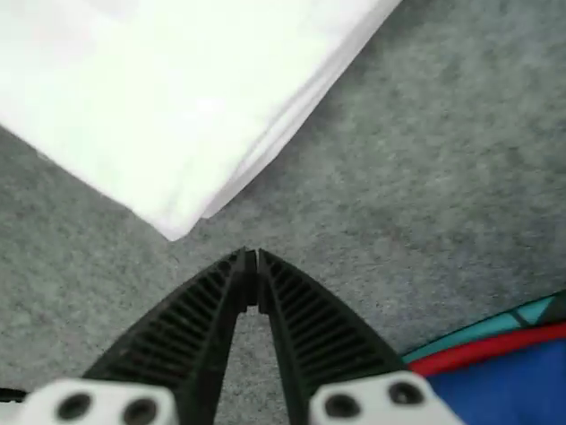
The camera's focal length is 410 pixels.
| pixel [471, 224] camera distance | 6.7 inches |
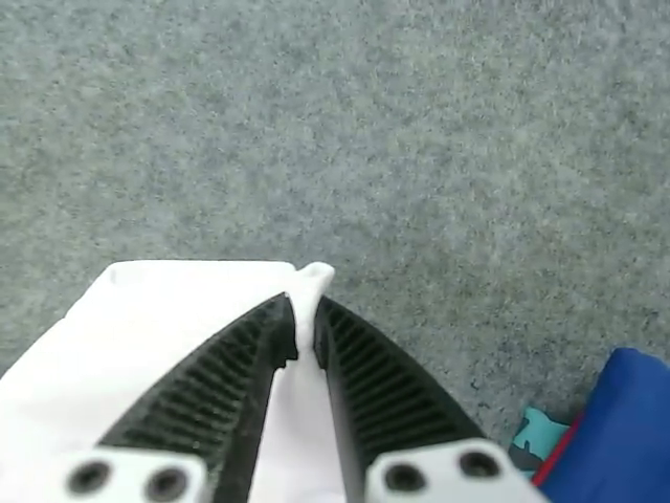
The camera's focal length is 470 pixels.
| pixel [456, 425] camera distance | 3.3 inches |
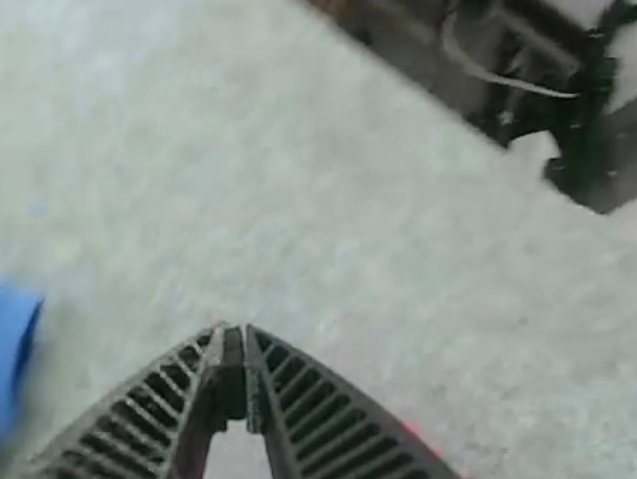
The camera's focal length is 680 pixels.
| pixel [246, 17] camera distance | 15.7 inches |
